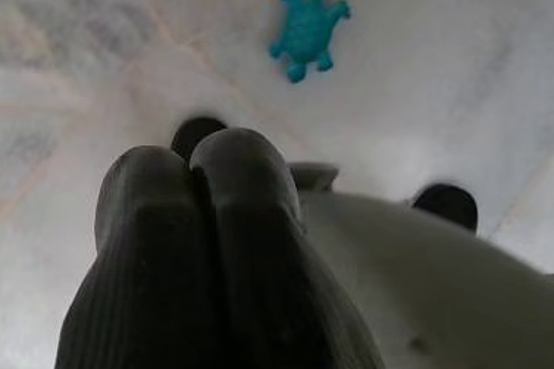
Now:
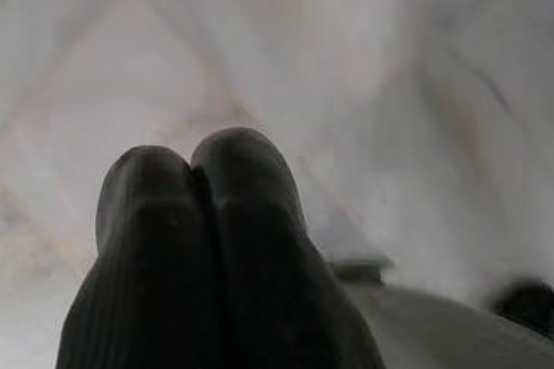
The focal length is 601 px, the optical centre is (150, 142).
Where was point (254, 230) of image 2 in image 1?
on the gripper
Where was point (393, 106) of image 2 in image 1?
hidden
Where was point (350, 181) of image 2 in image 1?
hidden
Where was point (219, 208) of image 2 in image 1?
on the gripper
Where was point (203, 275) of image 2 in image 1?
on the gripper
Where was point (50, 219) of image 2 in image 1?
out of view
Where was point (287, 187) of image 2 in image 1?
on the gripper
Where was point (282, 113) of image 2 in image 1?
hidden
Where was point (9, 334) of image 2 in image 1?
out of view
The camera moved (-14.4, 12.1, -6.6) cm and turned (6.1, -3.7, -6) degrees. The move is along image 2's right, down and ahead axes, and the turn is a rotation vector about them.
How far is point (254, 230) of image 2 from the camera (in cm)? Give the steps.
Same point in image 1: it moves with the camera, so can't triangulate
Depth ≈ 6.9 cm
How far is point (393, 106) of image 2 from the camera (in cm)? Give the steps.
Same point in image 1: hidden, so can't triangulate
Depth ≈ 65.3 cm
